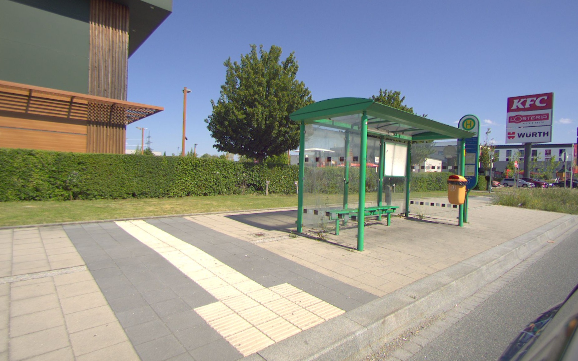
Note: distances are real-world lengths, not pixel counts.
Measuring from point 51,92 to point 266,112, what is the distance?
936 centimetres

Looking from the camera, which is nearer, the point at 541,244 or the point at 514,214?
the point at 541,244

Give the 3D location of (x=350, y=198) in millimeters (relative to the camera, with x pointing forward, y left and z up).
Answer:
(13269, -2618, -731)

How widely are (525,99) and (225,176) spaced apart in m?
83.6

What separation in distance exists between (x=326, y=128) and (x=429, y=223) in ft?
12.9

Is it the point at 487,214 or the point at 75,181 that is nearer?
the point at 75,181

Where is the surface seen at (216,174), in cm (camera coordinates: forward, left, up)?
(1213, 286, 25)

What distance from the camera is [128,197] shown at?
32.9 ft

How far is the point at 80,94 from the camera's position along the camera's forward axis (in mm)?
13228

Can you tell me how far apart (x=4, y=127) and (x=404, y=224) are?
1556cm

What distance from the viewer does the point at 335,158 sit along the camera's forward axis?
5.75 metres

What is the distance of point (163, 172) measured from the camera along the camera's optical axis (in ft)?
35.2

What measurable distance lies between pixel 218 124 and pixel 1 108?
28.7 ft

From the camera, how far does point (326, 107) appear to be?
574 centimetres

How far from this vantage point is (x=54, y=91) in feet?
41.5

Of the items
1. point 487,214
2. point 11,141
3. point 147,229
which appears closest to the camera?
point 147,229

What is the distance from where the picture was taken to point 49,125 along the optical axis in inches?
527

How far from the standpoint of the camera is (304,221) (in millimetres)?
7105

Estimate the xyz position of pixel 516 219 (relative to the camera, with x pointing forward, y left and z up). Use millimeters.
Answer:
(9761, -6979, -1154)

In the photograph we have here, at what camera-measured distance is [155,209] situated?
8.07 meters

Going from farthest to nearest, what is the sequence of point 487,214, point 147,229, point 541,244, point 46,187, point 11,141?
1. point 11,141
2. point 487,214
3. point 46,187
4. point 541,244
5. point 147,229

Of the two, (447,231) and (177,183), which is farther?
(177,183)

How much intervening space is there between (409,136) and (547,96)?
8179 centimetres
